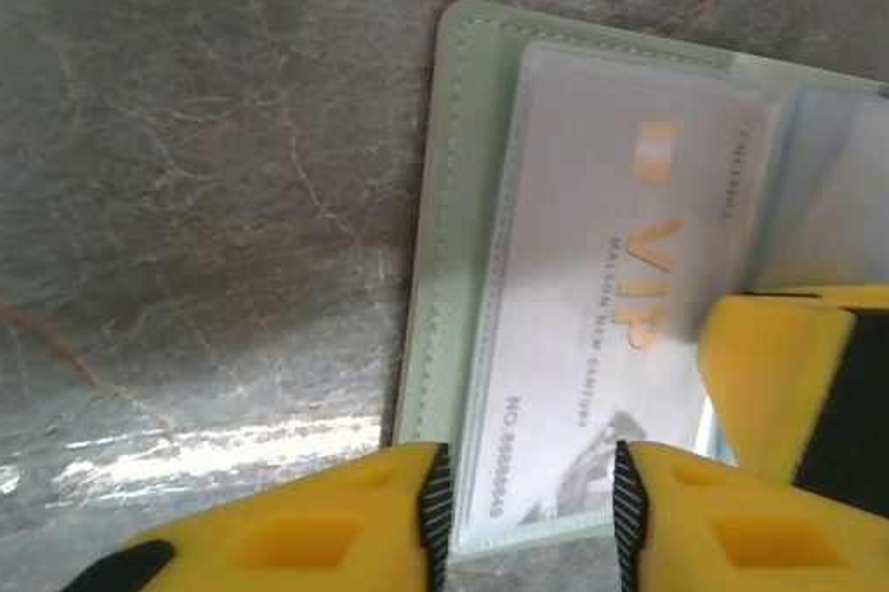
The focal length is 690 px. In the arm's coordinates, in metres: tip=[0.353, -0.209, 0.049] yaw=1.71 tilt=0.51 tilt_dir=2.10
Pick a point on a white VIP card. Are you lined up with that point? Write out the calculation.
White VIP card: pixel (638, 162)
Spot straight below the gripper: (448, 372)
Error right in the image ≈ 0.037 m
Error up in the image ≈ 0.035 m
Image right, in the arm's axes = (cos(yaw), sin(yaw)) = (cos(1.71), sin(1.71)) = (-0.139, 0.990)
Image up, in the arm's axes = (-sin(yaw), cos(yaw)) = (-0.990, -0.139)
Move = error right × image right + error up × image up = 0.037 × (-0.139, 0.990) + 0.035 × (-0.990, -0.139) = (-0.040, 0.032) m
New position = tip + move = (0.353, -0.209) + (-0.040, 0.032) = (0.313, -0.177) m
Distance to move = √((-0.040)² + 0.032²) = 0.051 m
Lined up (within 0.02 m)? 0.051 ≥ 0.02, so no
